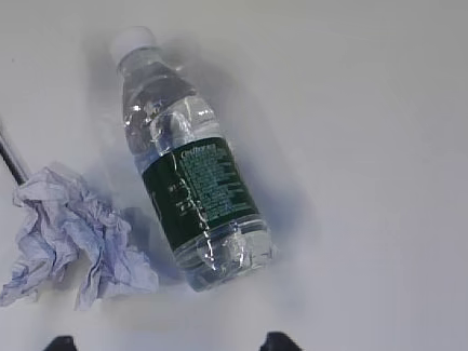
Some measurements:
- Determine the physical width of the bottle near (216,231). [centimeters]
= 5.7
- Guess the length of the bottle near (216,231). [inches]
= 7.0
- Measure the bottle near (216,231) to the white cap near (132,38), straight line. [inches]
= 5.7
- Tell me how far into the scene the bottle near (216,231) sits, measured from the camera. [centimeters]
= 30.7
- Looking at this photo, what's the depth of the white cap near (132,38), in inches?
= 13.8
